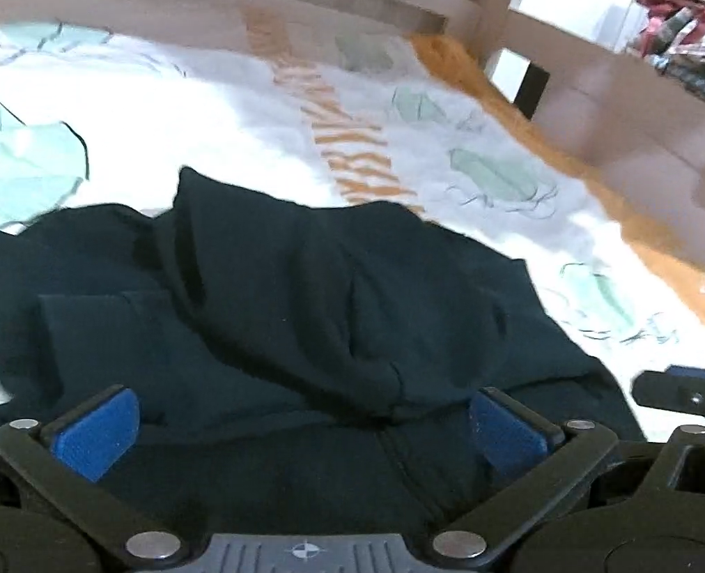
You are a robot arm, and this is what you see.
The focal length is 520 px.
The distance from the camera to the surface at column 699, row 89 is 108.4 centimeters.
As the crow flies, the surface at column 338, row 281 to the surface at column 697, row 37 is 143.7 centimeters.
Relative to the camera, the surface at column 680, row 297 sits at a depth of 58.2 centimeters.
The range from the camera to the surface at column 338, row 281 is 33.5 centimeters.
Out of the surface at column 697, row 37 and the surface at column 99, row 272, closest to the camera is the surface at column 99, row 272.
